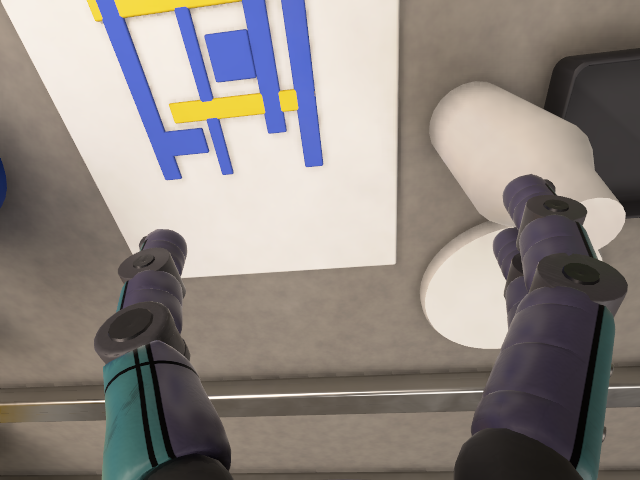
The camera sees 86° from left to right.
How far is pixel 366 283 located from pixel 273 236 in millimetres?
110

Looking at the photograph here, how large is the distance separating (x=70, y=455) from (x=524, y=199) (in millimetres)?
823

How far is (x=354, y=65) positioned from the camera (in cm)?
23.9

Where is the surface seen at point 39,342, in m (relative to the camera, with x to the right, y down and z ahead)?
(-0.353, 0.129, 0.434)

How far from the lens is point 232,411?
45.7 cm

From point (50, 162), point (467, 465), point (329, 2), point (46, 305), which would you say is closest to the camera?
point (467, 465)

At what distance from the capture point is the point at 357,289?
36.4 cm

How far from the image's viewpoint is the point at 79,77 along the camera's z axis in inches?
9.86

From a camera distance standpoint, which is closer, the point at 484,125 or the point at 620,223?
the point at 620,223

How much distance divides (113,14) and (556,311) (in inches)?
11.44

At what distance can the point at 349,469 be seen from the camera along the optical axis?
0.602 m

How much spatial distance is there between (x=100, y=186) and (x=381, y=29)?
26.0cm

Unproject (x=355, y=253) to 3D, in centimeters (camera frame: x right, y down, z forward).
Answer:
(3.4, 1.3, 33.0)

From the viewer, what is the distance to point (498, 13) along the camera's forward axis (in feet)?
0.734

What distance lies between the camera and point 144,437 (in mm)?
45

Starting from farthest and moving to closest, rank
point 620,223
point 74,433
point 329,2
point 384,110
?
1. point 74,433
2. point 384,110
3. point 329,2
4. point 620,223

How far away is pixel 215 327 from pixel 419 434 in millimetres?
358

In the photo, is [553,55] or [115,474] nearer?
[115,474]

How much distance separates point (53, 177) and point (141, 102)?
0.398 feet

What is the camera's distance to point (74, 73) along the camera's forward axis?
0.817 feet

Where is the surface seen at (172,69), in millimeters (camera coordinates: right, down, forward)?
(-105, -121, 245)

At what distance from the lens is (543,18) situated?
0.224 m

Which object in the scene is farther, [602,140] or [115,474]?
[602,140]
